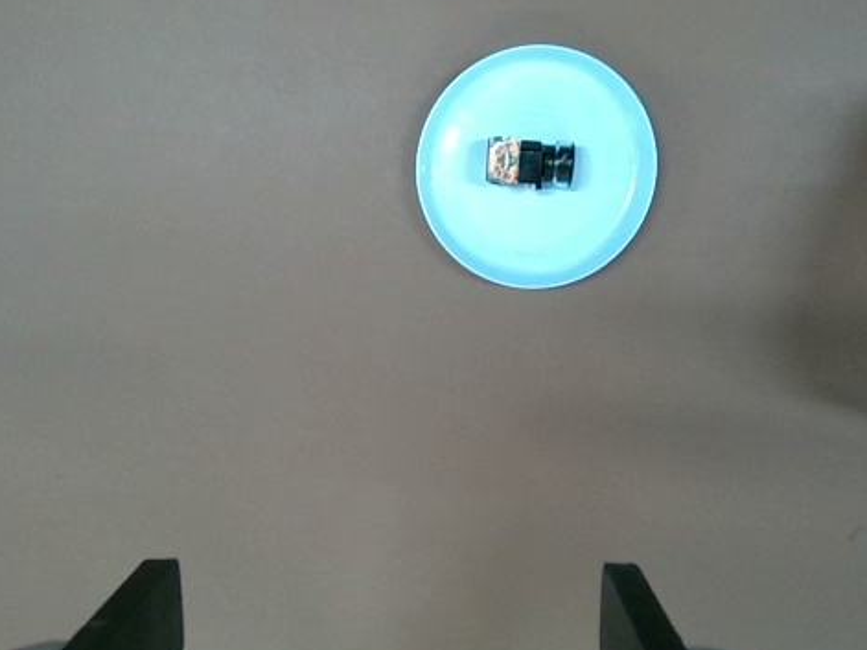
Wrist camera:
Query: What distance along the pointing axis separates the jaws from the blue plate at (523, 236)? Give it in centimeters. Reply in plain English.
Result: Along the gripper's pointing direction, the blue plate at (523, 236) lies ahead of the fingertips by 42 cm.
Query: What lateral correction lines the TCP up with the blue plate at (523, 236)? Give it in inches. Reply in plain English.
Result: The side-to-side move that centers the gripper on the blue plate at (523, 236) is 3 in right.
